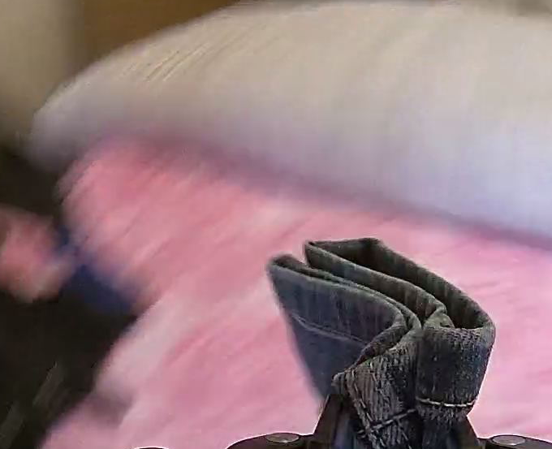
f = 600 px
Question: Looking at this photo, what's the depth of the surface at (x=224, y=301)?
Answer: 0.486 meters

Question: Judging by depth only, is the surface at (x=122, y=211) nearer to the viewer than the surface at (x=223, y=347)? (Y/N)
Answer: N

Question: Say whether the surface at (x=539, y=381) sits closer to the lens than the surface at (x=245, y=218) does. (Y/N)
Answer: Y

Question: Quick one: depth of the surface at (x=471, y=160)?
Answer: 0.531 meters

